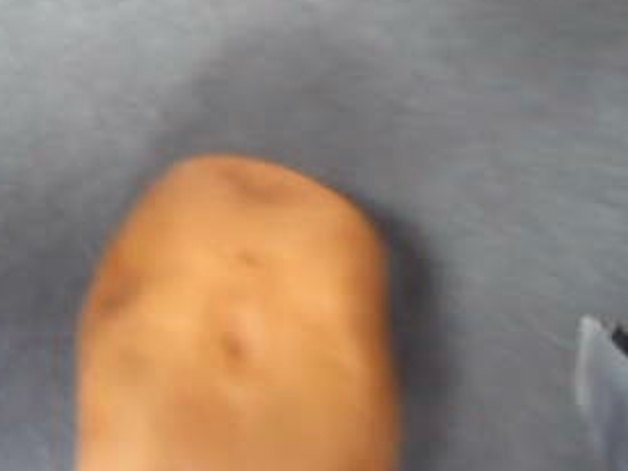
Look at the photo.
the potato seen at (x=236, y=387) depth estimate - 18 cm
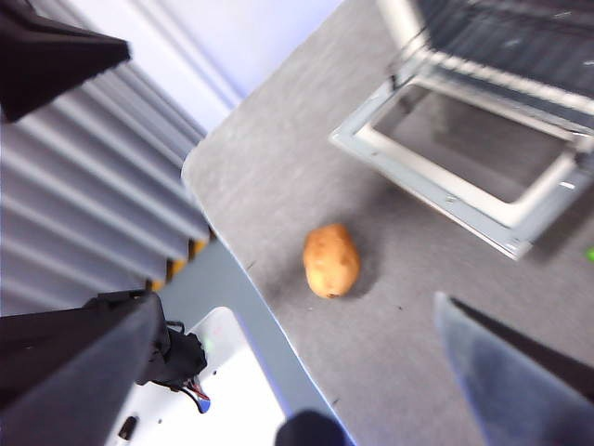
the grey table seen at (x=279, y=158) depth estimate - 67 cm
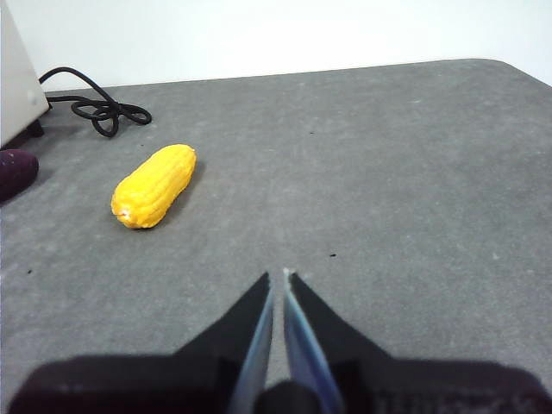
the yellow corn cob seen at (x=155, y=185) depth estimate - 35 cm
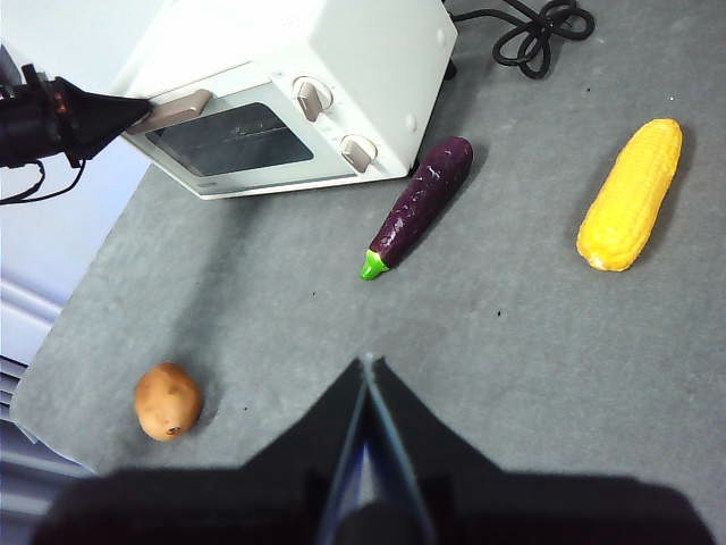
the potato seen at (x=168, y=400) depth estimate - 52 cm
